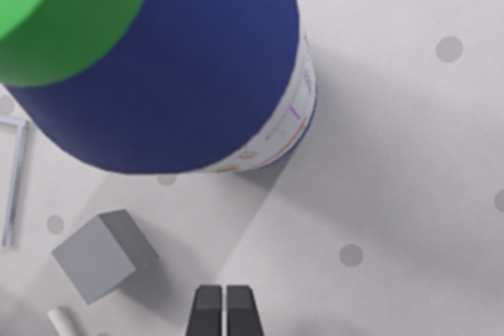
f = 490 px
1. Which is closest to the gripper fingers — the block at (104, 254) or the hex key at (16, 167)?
block
